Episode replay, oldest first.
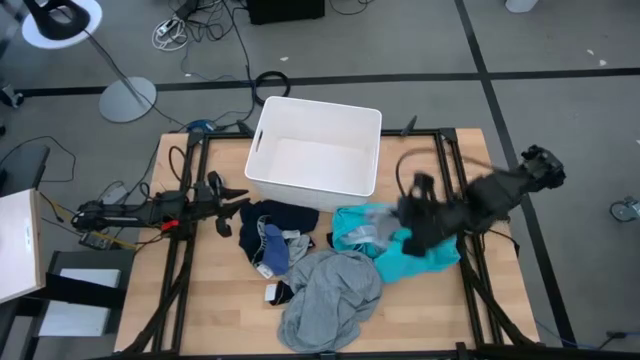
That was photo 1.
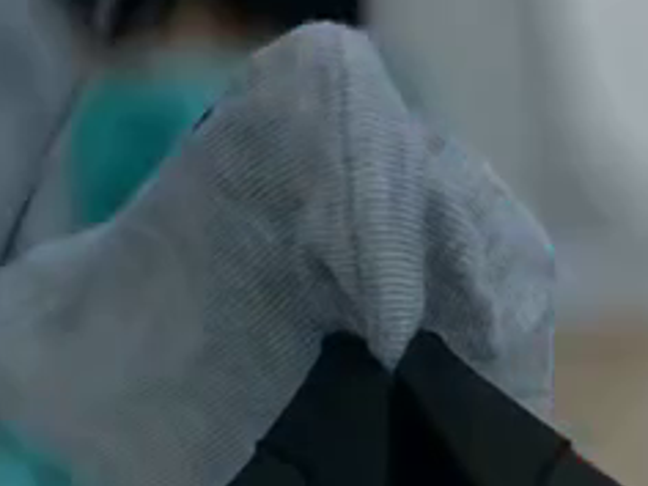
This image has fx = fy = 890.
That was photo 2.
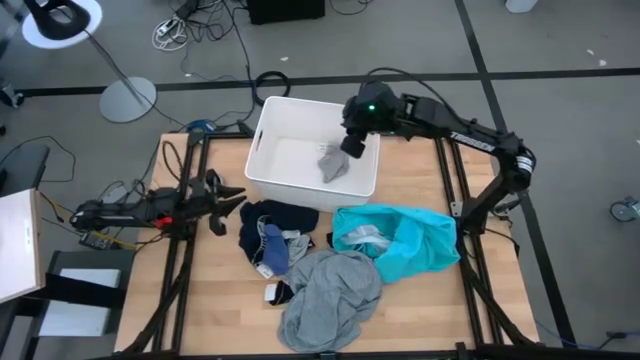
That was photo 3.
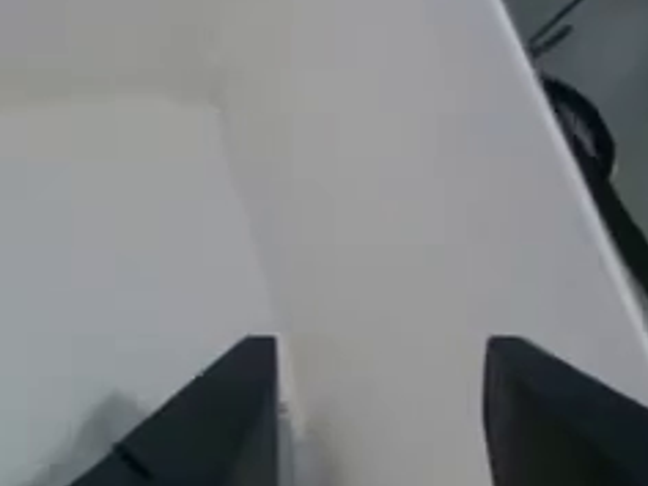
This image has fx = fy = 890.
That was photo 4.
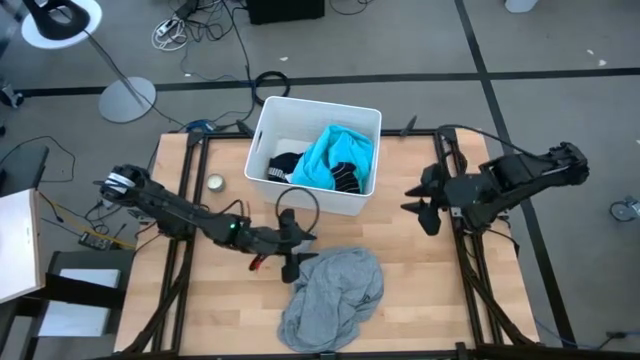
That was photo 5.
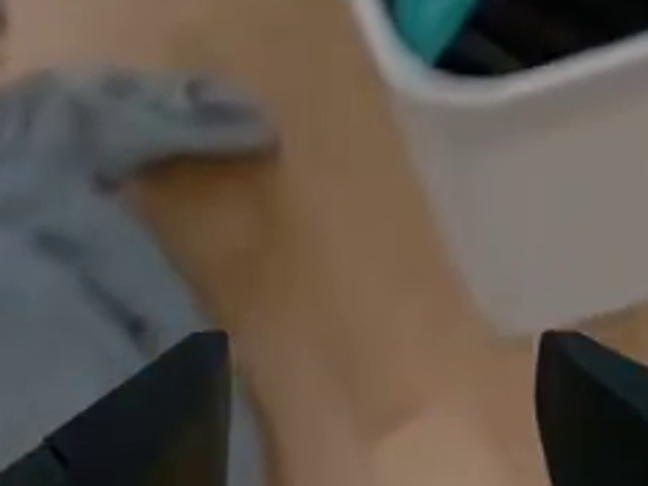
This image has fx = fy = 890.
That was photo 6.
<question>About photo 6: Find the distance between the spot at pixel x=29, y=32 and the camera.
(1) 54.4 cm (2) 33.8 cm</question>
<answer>(1) 54.4 cm</answer>
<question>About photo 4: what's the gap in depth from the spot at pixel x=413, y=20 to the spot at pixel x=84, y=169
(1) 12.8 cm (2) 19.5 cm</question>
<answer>(1) 12.8 cm</answer>
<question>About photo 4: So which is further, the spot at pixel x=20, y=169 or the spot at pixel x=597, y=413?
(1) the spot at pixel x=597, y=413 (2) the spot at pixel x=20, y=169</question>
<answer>(2) the spot at pixel x=20, y=169</answer>
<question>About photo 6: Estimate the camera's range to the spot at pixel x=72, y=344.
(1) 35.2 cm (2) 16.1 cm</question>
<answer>(1) 35.2 cm</answer>
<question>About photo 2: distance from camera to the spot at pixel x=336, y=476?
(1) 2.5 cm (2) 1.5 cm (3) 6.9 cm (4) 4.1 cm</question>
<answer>(3) 6.9 cm</answer>
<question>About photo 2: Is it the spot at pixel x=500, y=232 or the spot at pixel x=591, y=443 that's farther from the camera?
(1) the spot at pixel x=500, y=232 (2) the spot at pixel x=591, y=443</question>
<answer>(2) the spot at pixel x=591, y=443</answer>
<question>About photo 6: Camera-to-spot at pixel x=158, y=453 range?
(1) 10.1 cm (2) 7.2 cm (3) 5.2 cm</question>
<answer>(2) 7.2 cm</answer>
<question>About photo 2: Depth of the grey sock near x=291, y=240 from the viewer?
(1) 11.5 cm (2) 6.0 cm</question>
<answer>(1) 11.5 cm</answer>
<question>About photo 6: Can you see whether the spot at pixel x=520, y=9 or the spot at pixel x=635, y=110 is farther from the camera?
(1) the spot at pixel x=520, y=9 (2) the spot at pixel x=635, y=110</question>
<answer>(1) the spot at pixel x=520, y=9</answer>
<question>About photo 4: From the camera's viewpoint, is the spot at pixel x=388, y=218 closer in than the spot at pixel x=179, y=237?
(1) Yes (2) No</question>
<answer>(1) Yes</answer>
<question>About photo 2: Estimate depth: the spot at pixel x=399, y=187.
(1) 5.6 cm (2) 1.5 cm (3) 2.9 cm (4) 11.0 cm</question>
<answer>(4) 11.0 cm</answer>
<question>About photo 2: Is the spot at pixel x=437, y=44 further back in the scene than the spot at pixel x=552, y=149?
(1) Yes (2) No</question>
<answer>(1) Yes</answer>
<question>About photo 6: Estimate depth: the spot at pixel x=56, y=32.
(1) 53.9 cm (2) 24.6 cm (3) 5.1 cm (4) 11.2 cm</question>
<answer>(1) 53.9 cm</answer>
